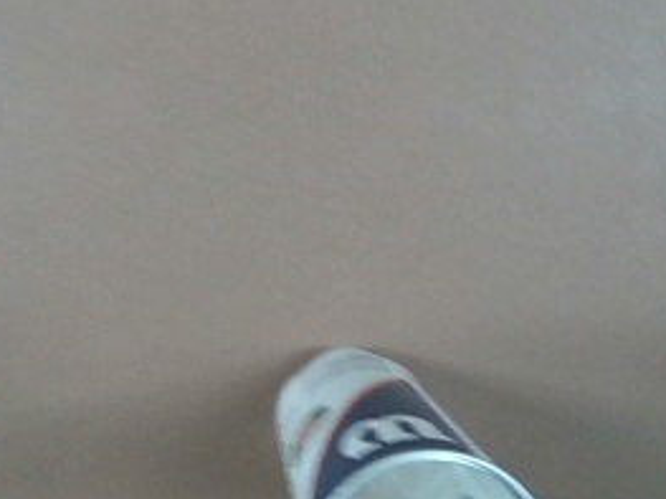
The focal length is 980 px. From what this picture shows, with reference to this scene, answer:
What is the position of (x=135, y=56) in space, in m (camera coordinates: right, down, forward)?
(-0.105, -0.102, 0.508)

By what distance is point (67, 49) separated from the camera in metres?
0.51

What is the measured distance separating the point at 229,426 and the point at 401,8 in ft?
0.77

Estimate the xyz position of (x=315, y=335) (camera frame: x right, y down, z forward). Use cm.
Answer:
(-1.0, 4.5, 51.8)

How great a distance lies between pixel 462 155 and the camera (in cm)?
51.6

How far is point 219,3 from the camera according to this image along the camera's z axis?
50.8 cm

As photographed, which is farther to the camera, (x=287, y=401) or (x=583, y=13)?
(x=583, y=13)

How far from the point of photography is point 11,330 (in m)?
0.51

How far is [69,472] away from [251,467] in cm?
9.8

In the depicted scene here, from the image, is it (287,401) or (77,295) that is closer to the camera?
(287,401)

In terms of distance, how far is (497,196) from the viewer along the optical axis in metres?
0.52

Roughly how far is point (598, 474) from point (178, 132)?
0.28 m

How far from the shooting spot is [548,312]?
52.1 cm

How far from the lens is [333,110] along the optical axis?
51.3cm

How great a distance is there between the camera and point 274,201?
51.4 cm

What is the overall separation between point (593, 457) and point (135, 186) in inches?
10.84

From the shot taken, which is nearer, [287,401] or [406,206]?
[287,401]

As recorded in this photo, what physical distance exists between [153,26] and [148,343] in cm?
16.8

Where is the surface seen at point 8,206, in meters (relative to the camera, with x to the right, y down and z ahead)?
(-0.174, -0.023, 0.510)

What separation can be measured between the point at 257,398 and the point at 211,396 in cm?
2.4

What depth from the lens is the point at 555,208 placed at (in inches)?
20.43
